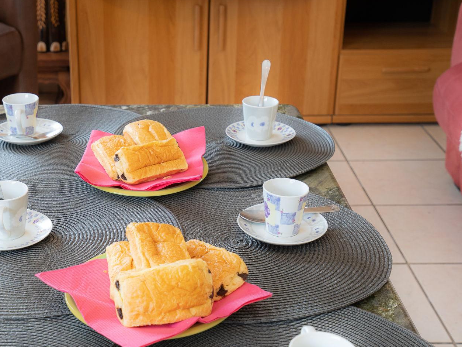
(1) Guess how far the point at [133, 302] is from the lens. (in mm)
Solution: The point at [133, 302] sits about 1041 mm away.
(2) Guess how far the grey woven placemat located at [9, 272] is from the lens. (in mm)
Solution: The grey woven placemat located at [9, 272] sits about 1177 mm away.
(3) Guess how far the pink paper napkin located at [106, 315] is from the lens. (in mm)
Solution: The pink paper napkin located at [106, 315] sits about 1069 mm away.
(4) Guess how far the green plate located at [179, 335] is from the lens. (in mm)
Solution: The green plate located at [179, 335] sits about 1044 mm away.
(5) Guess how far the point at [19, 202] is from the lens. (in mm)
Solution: The point at [19, 202] sits about 1228 mm away.
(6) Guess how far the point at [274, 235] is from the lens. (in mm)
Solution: The point at [274, 235] sits about 1245 mm away.
